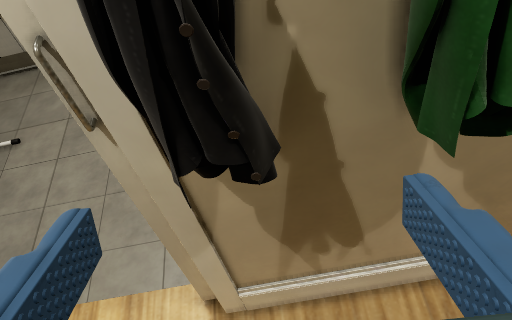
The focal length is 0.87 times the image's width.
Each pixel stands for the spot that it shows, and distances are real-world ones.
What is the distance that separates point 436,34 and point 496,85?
128mm

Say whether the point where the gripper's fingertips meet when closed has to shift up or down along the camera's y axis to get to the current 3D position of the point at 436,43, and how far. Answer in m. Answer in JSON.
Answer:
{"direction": "up", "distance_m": 0.195}

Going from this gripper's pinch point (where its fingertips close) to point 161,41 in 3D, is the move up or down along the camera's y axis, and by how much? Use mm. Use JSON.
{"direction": "up", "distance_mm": 175}

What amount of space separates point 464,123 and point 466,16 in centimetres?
30.4

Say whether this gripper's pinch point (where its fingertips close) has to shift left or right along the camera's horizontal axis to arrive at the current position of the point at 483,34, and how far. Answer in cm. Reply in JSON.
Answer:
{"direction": "right", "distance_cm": 29.9}

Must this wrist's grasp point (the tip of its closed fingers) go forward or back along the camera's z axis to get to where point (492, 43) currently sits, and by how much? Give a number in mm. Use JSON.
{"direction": "forward", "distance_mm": 467}

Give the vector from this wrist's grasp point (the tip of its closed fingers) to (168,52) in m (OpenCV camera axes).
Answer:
(-0.113, -0.162, 0.430)

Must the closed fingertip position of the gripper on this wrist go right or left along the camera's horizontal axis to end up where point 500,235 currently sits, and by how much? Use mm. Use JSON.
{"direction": "right", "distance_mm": 66}

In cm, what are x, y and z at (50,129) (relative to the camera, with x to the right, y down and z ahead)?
(-112.0, -16.6, 244.0)

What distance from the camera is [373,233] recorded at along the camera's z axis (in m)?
1.279

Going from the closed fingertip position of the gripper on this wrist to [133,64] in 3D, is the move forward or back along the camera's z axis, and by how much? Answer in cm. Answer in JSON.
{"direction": "forward", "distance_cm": 42.8}

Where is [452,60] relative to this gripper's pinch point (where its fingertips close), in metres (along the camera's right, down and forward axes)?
(0.283, -0.162, 0.477)

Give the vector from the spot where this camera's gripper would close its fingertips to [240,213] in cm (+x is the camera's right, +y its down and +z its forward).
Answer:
(-3.7, 11.7, 98.5)

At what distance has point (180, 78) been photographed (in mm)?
617

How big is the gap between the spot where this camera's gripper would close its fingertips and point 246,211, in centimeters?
98.7

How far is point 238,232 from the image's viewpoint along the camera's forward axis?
121.3cm

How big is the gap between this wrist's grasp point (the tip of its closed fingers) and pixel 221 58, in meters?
0.500

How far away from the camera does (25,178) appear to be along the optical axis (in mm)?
2226

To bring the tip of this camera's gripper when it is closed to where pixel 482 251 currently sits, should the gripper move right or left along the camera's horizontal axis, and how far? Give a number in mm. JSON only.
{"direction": "right", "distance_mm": 59}

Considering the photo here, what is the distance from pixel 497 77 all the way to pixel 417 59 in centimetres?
12.0
